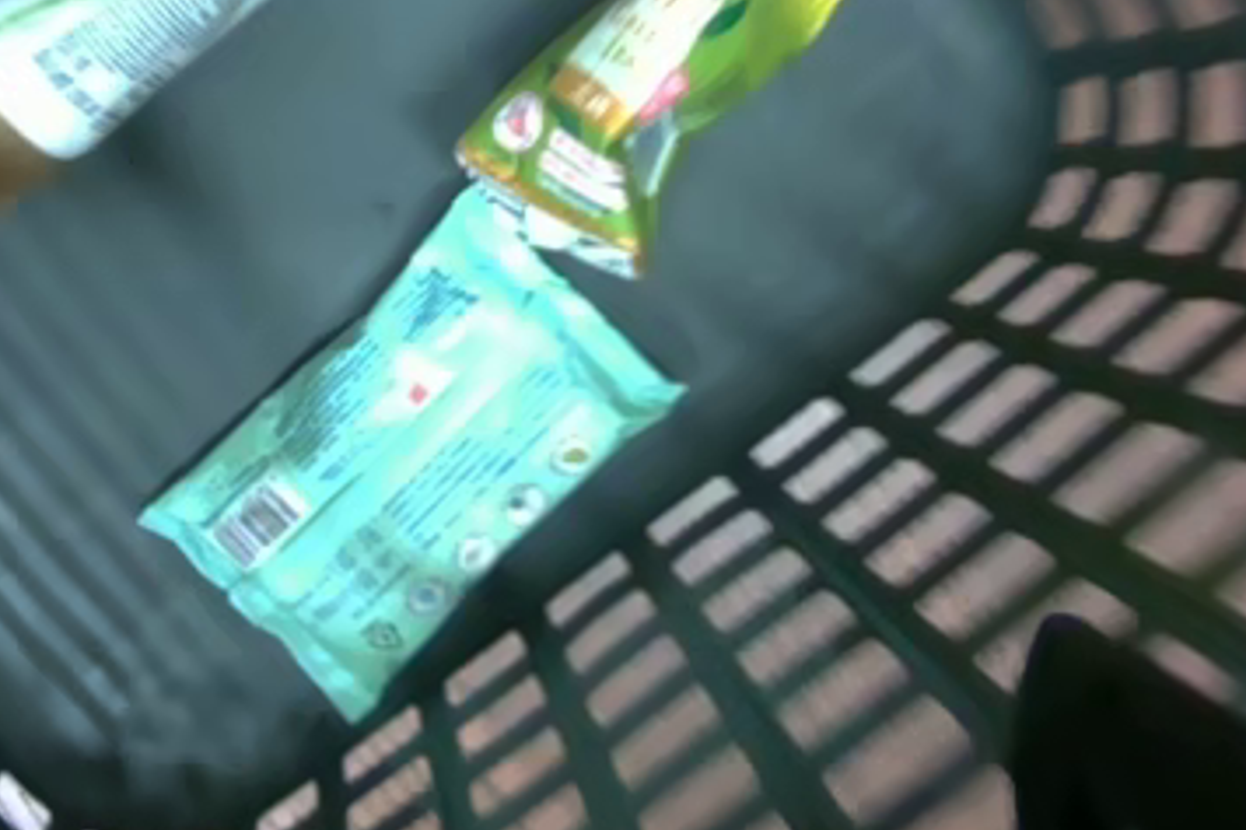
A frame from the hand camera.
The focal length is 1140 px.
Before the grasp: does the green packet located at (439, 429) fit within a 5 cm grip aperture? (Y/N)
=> N.
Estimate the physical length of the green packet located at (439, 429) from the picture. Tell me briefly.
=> Roughly 13.3 cm.
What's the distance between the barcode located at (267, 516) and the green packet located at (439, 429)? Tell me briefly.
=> Roughly 5.5 cm.
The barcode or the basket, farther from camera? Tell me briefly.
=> The barcode is further away.
